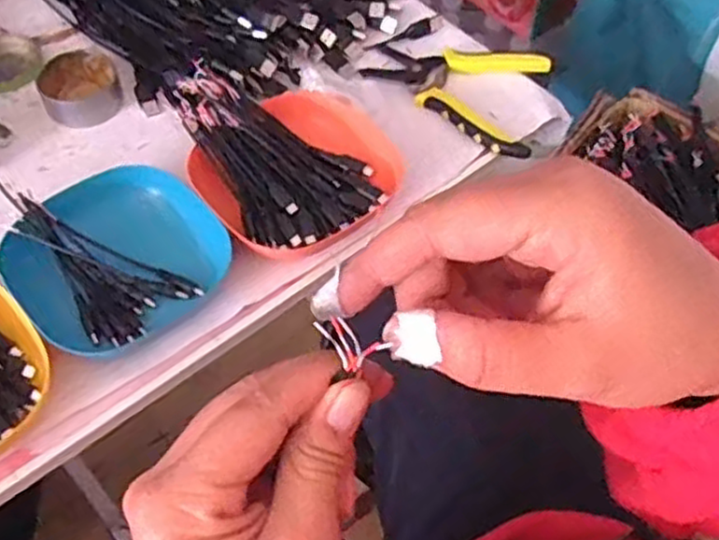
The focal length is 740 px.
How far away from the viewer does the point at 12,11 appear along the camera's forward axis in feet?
2.212

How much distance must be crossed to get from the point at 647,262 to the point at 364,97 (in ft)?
1.368

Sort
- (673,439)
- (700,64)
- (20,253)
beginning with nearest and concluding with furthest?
(673,439) → (20,253) → (700,64)

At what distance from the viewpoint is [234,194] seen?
525 millimetres

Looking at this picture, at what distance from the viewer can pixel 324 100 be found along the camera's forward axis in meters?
0.579

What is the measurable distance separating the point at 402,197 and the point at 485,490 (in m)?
0.233

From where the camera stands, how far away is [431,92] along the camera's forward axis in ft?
1.980

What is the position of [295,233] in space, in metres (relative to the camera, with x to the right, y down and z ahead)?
(-0.044, -0.025, 0.501)

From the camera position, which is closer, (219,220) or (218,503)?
(218,503)

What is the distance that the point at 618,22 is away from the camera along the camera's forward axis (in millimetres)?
864

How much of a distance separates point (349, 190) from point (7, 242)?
236 mm

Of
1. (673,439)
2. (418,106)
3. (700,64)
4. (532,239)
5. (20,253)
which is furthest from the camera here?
(700,64)

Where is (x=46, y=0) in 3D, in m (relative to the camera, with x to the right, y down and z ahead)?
(-0.291, -0.250, 0.683)

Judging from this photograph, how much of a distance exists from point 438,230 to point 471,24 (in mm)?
1010

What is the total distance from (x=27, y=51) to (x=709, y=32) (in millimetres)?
657

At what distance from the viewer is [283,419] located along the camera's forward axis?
22.7cm

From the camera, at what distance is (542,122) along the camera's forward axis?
23.84 inches

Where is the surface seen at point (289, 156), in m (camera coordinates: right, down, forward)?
(-0.052, -0.083, 0.544)

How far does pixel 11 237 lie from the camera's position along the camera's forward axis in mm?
492

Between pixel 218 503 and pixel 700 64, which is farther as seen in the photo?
pixel 700 64

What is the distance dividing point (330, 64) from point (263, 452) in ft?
1.566

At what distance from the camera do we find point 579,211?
0.697 ft
